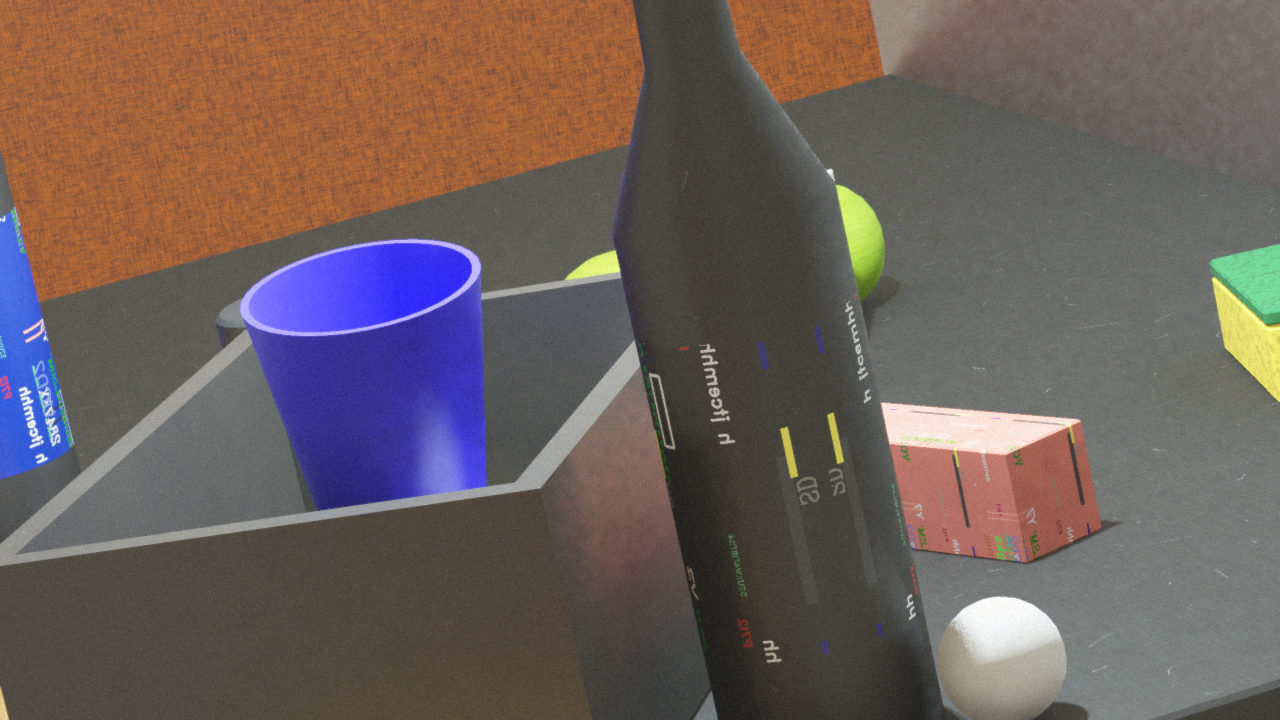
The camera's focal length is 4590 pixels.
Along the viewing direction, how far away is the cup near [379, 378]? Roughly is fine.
5 ft
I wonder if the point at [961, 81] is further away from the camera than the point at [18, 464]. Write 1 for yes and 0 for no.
1
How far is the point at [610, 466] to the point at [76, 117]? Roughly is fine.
11 ft
